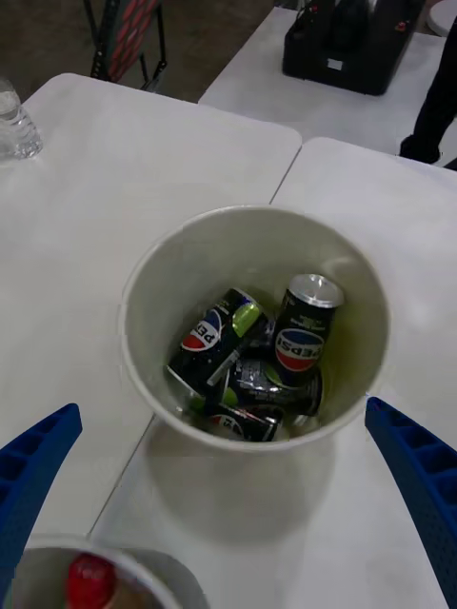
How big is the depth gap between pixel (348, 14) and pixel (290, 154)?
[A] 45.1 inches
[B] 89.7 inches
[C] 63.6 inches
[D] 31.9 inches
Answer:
[A]
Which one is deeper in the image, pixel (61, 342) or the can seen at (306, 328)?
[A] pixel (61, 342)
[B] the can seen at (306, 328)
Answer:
[A]
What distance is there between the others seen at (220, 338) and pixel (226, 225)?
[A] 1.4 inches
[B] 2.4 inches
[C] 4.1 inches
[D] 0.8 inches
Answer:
[C]
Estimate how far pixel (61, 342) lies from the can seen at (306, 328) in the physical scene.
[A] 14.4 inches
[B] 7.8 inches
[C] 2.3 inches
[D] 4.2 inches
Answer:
[A]
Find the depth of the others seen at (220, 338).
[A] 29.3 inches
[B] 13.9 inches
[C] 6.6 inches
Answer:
[B]
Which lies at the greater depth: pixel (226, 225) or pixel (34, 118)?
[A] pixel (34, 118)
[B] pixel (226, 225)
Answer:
[A]
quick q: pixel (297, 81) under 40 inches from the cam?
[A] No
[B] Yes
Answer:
[A]
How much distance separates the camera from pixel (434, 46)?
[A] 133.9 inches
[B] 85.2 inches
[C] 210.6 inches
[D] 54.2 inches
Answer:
[B]
